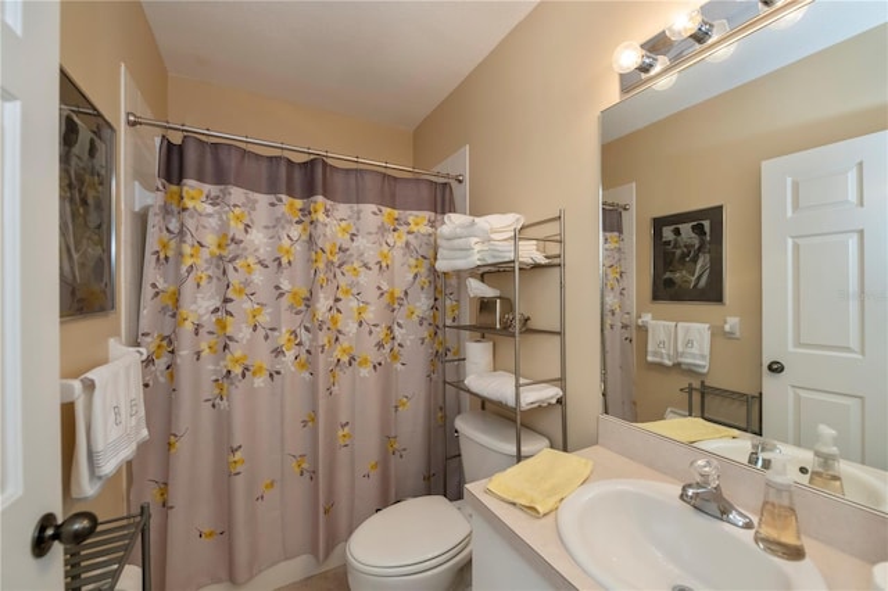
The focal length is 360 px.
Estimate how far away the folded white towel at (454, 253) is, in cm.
154.6
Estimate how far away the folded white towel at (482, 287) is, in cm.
156.5
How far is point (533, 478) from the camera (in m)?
0.909
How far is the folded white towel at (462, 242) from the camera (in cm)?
151.5
